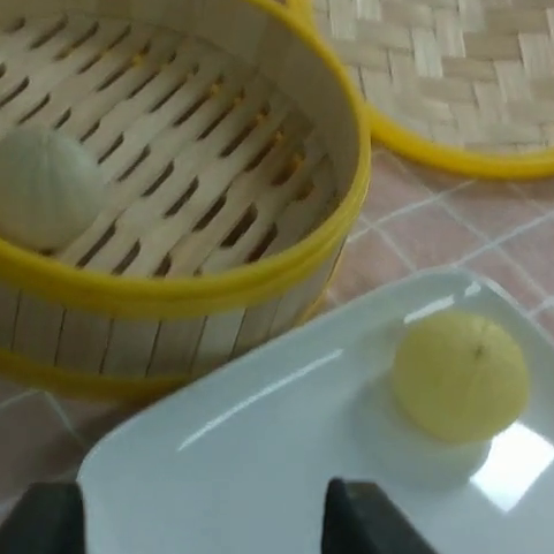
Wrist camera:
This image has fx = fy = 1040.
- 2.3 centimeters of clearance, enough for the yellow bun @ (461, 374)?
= no
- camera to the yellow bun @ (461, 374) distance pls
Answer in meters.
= 0.404
